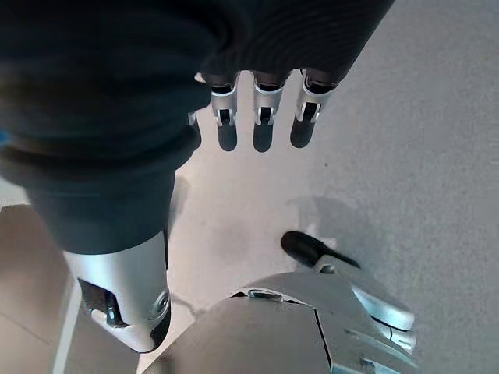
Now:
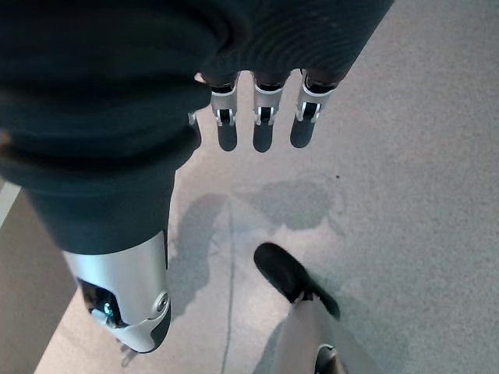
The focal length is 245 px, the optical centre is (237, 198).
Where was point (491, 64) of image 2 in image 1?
[415, 46]
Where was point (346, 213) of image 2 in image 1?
[341, 189]
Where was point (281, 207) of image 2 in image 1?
[289, 201]
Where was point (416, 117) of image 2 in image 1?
[370, 103]
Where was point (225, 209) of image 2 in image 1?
[247, 215]
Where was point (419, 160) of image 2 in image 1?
[383, 133]
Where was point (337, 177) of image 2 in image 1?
[326, 164]
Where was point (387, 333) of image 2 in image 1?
[404, 274]
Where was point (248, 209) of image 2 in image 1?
[264, 210]
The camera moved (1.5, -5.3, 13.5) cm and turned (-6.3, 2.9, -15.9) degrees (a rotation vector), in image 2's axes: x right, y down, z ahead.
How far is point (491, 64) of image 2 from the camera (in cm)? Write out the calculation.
In image 1: (415, 46)
Lens distortion: too large to triangulate
Estimated depth ≈ 47.8 cm
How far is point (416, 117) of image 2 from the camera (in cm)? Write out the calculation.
In image 1: (370, 103)
Lens distortion: small
With the camera's turn undone = (370, 103) rotated by (6.3, -2.9, 15.9) degrees = (384, 114)
Disparity in x = 384 − 416 = -32 px
Pixels from centre = 384 − 237 = 147 px
Depth = (focal length × move right − pixels from centre × move ahead) / disparity = (245 × 1.5 − 147 × 13.5) / (-32) = (367.5 − 1984.5) / (-32) = -1617 / (-32) = 50.5 cm
